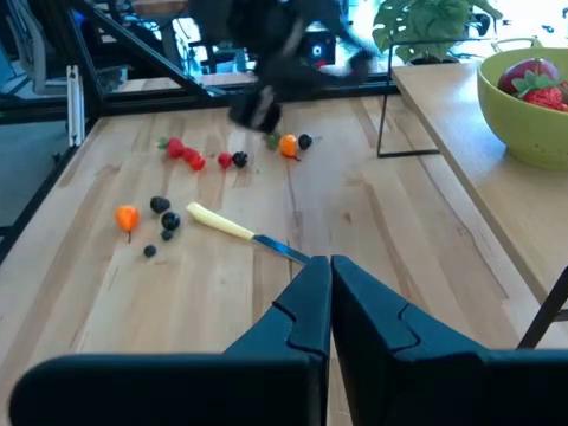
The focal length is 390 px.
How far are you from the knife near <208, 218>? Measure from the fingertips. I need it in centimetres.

42.3 centimetres from the fingertips.

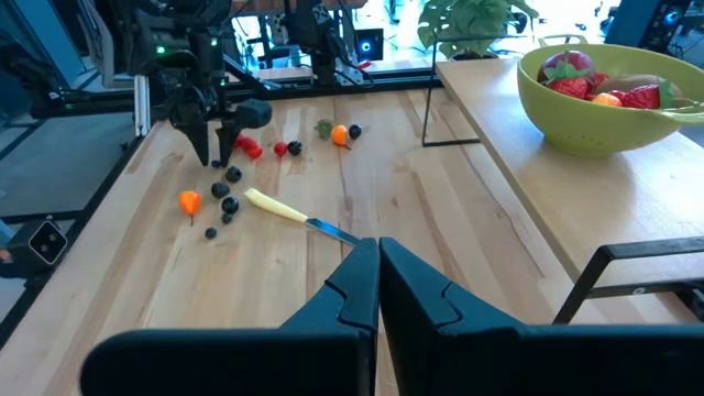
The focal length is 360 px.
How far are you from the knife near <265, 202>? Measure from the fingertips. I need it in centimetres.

42.3 centimetres from the fingertips.

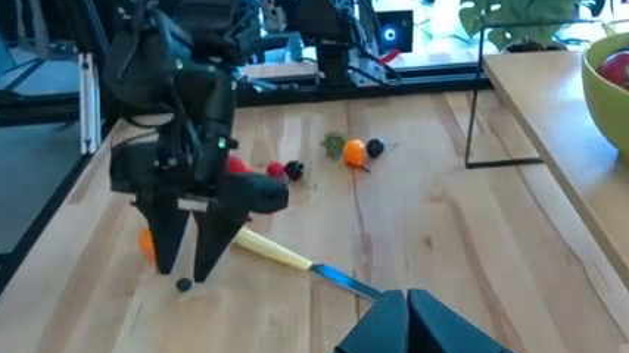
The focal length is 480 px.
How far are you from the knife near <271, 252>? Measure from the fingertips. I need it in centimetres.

40.9 centimetres from the fingertips.

